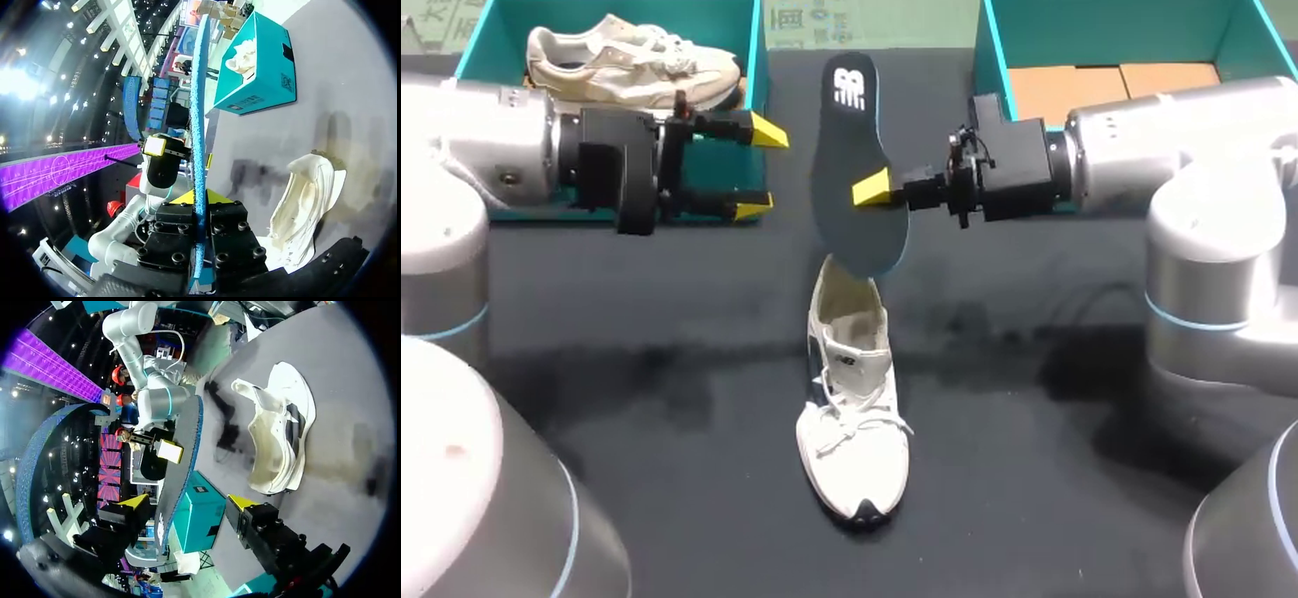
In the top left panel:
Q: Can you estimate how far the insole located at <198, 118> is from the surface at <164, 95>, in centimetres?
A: 809.6 centimetres.
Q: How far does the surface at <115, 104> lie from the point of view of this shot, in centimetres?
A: 630.5 centimetres.
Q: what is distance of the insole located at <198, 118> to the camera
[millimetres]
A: 78 millimetres.
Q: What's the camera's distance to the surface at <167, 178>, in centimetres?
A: 27.0 centimetres.
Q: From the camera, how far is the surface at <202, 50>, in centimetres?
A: 7.3 centimetres.
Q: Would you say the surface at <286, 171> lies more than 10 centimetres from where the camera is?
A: Yes.
